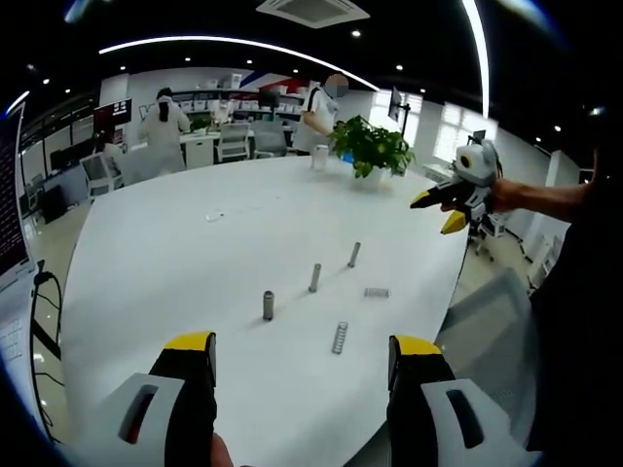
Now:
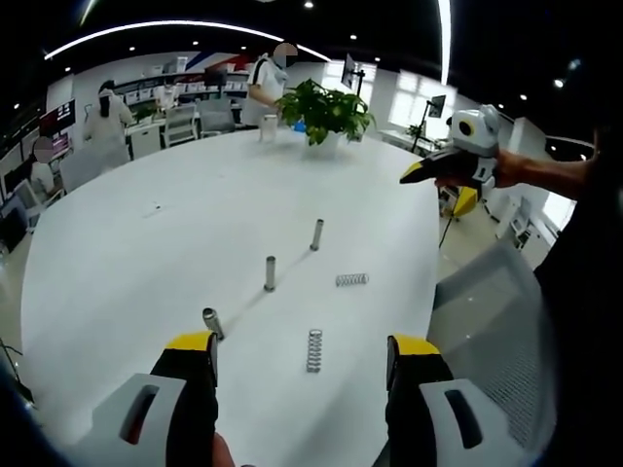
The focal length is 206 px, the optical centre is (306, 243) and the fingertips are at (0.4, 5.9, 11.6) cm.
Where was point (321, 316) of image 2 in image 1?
[349, 317]
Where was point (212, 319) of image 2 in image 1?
[270, 299]
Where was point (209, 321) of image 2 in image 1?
[268, 300]
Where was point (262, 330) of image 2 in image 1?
[302, 318]
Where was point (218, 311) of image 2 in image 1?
[275, 295]
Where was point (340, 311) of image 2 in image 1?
[364, 315]
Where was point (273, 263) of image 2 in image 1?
[318, 269]
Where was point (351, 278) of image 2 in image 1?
[377, 291]
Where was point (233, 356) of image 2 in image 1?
[276, 333]
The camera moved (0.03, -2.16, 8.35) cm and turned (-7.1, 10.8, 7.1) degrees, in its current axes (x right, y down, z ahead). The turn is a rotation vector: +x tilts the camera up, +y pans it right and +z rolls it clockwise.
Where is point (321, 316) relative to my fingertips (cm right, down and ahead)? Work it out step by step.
Match in image 1: (349, 317)
Lens distortion: small
With the camera's turn undone = (349, 317) rotated by (7.1, -10.8, -7.1) degrees = (316, 285)
Disparity in y = 285 - 316 = -31 px
Pixels from centre = 285 - 243 = 42 px
Depth = (focal length · move down - pixels from centre · move ahead) / disparity = (206 · (-2.16) - 42 · 8.35) / (-31) = (-444.96 - 350.7) / (-31) = -795.66 / (-31) = 25.7 cm
Right of the camera ≈ 2.0 cm
Down from the camera ≈ 9.6 cm
Offset = (right, down, depth) - fingertips = (2.0, 9.6, 25.7) - (0.4, 5.9, 11.6) = (1.6, 3.7, 14.1) cm
Would the fingertips close on that exact spot? no
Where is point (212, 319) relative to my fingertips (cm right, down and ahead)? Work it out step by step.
Match in image 1: (270, 299)
Lens distortion: too large to triangulate
Depth ≈ 17.6 cm
Right of the camera ≈ -9.1 cm
Down from the camera ≈ 7.5 cm
Offset = (right, down, depth) - fingertips = (-9.1, 7.5, 17.6) - (0.4, 5.9, 11.6) = (-9.5, 1.6, 6.0) cm
Would the fingertips close on that exact spot? no
